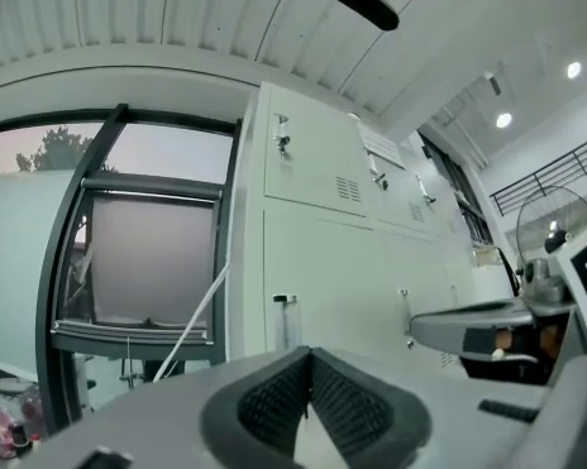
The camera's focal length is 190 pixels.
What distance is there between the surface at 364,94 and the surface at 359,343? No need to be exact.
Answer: About 1.93 m.
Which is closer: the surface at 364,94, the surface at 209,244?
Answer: The surface at 209,244.
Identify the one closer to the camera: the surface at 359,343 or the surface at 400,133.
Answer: The surface at 359,343.
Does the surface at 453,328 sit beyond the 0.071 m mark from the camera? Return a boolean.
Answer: True
